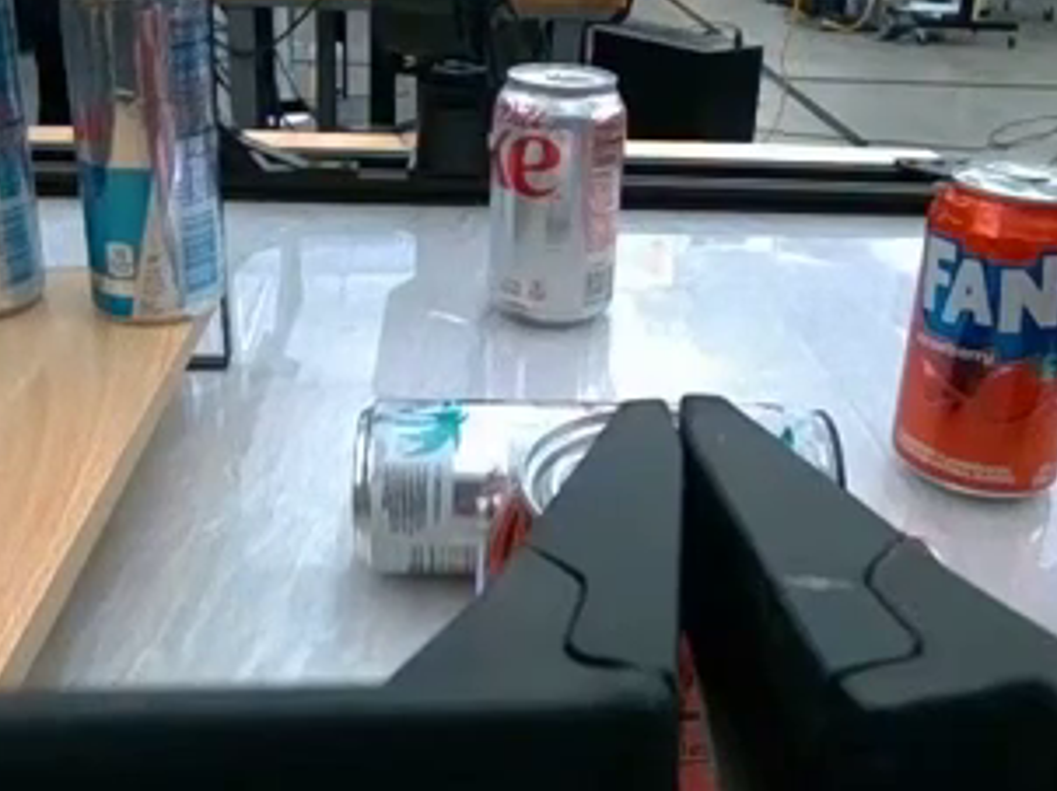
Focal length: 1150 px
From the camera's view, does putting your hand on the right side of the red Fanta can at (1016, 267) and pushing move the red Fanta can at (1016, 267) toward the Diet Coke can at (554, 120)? Yes.
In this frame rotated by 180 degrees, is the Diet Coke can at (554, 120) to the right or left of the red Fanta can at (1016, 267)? Right.
